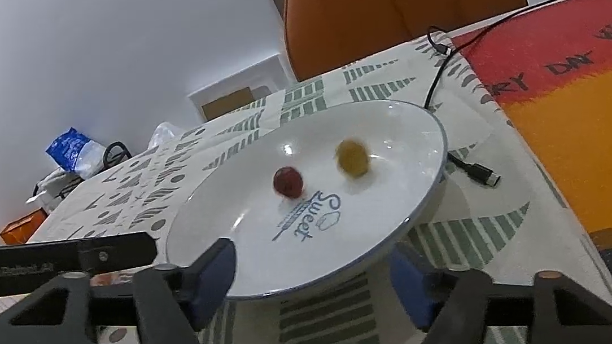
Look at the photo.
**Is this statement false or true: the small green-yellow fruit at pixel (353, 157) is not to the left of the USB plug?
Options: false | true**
false

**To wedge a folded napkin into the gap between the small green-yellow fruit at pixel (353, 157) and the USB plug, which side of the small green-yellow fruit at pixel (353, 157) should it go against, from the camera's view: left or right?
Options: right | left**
right

